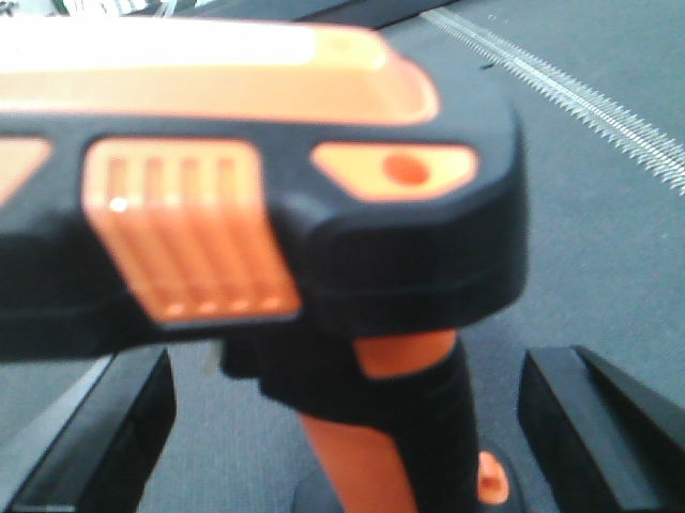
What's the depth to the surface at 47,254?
0.073 meters.
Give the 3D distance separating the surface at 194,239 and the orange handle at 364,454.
0.083 meters.
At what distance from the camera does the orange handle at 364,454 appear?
0.132 meters.
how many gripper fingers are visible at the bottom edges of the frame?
Two gripper fingers
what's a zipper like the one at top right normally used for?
It's used to fasten two edges of fabric together so they can be opened and closed.
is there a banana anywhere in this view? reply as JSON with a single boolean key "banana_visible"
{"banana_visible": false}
